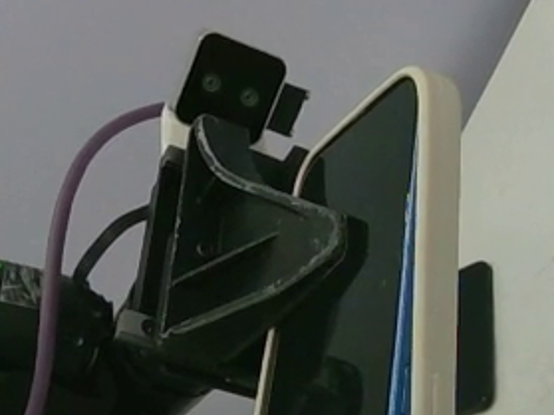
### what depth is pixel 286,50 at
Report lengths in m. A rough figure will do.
Depth: 0.81 m.

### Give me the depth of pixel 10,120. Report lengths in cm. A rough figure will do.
Close to 69 cm.

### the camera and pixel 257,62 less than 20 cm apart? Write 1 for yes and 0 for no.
0

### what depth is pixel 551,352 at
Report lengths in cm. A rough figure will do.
57 cm, roughly.

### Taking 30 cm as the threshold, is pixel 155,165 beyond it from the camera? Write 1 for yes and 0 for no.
1

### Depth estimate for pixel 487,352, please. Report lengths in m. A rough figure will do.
Roughly 0.61 m.

